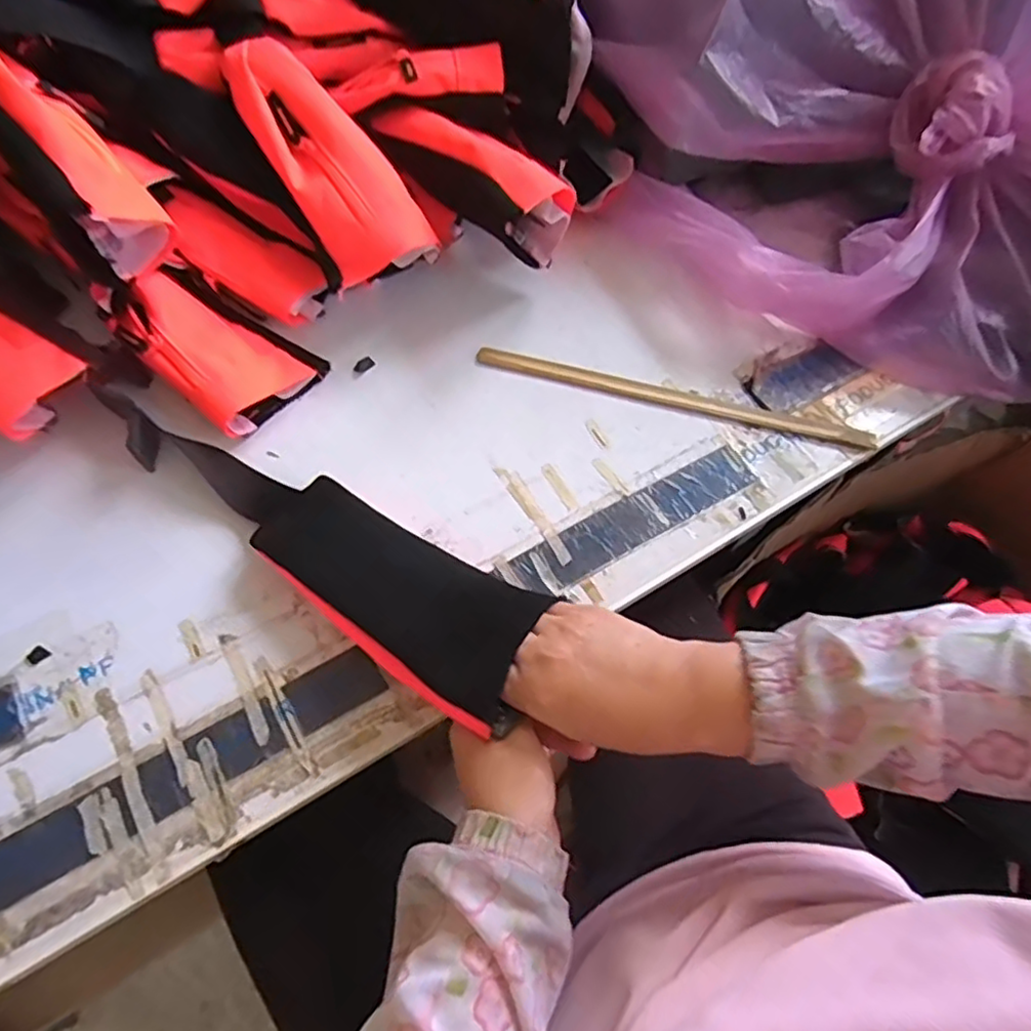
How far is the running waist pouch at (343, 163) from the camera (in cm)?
53.9
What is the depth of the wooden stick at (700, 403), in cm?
55.9
